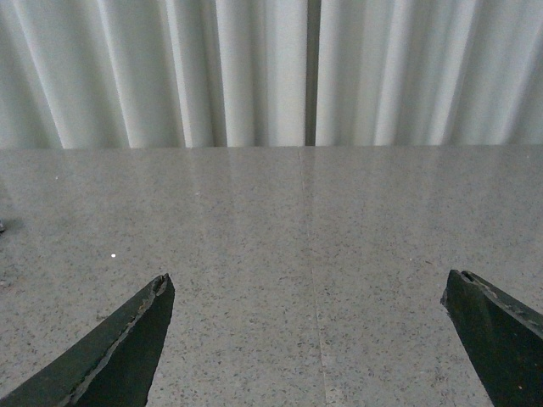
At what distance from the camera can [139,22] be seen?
602 mm

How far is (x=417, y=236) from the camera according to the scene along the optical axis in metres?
0.401

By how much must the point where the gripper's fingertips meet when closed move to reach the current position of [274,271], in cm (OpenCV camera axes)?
(-0.5, 4.4, 25.1)

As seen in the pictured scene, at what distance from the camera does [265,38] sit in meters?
0.610

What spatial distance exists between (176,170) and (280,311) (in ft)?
1.187

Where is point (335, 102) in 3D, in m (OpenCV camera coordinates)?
(0.122, -0.202, 0.647)

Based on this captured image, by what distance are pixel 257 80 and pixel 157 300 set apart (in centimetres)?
62.5

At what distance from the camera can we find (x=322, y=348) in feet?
0.890

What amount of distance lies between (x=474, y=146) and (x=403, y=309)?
0.507 meters

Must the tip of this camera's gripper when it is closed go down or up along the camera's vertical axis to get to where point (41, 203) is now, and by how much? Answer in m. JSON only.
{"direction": "up", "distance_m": 0.029}

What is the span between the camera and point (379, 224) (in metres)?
0.426

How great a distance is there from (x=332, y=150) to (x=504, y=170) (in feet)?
0.959

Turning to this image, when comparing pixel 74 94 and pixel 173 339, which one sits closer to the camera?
pixel 173 339

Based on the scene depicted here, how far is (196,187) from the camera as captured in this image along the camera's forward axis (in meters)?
0.522

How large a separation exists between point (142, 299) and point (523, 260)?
41.3 cm

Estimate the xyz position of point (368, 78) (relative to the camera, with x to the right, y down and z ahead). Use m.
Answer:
(0.183, -0.244, 0.635)

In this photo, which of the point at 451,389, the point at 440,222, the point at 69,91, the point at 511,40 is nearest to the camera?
the point at 451,389

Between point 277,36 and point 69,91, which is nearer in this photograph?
point 277,36

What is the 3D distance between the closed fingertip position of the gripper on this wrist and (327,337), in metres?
0.203

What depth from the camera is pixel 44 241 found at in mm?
402

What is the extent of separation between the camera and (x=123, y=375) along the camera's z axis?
2.87 inches

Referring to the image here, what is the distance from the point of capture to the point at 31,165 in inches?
23.89

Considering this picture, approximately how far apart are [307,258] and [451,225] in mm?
197

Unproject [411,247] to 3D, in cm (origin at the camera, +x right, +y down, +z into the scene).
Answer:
(15.9, 4.5, 38.5)

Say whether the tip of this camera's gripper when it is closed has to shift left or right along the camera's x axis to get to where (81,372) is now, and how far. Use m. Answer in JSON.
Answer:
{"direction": "left", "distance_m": 0.043}

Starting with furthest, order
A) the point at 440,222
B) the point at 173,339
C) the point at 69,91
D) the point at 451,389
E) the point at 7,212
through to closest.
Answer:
1. the point at 69,91
2. the point at 7,212
3. the point at 440,222
4. the point at 173,339
5. the point at 451,389

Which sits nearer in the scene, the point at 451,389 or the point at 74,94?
the point at 451,389
